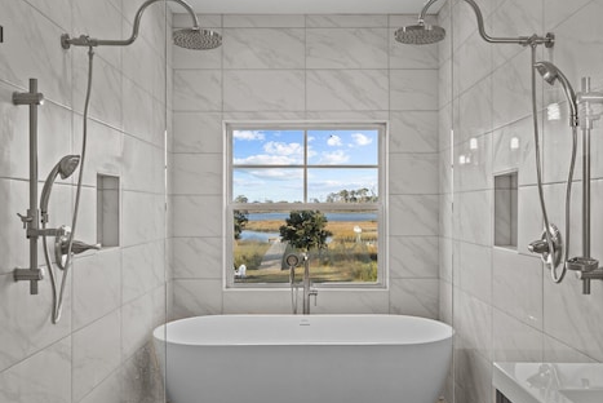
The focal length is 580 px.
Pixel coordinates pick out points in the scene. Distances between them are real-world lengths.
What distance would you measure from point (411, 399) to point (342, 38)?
2.73 metres

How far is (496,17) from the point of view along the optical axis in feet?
7.15

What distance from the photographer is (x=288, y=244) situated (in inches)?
185

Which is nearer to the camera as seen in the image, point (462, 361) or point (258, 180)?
point (462, 361)

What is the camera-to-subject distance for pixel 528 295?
2131mm

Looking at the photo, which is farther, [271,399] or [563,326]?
[271,399]

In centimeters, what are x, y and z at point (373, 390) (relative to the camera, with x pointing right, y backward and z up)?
(42, -333, -110)

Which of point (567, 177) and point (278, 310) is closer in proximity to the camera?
point (567, 177)

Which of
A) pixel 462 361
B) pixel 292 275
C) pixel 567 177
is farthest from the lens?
pixel 292 275

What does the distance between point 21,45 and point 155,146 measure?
572 millimetres

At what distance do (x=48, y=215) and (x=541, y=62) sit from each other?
1.85m

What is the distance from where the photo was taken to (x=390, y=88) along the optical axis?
4.53m

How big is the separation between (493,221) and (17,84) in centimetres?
181

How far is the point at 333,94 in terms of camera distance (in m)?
4.53

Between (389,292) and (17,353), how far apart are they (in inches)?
118

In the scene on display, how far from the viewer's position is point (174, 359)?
3268 mm

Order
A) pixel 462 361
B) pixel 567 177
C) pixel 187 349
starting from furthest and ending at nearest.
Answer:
pixel 187 349
pixel 462 361
pixel 567 177

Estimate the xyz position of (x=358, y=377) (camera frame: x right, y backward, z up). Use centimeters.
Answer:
(33, -332, -102)

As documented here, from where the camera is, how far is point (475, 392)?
241 cm

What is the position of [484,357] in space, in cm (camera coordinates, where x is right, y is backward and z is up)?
(74, -230, -63)

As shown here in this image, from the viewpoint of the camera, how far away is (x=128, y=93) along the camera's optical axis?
6.94 feet

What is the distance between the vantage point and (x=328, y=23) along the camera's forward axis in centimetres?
453

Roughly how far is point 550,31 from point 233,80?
284 cm
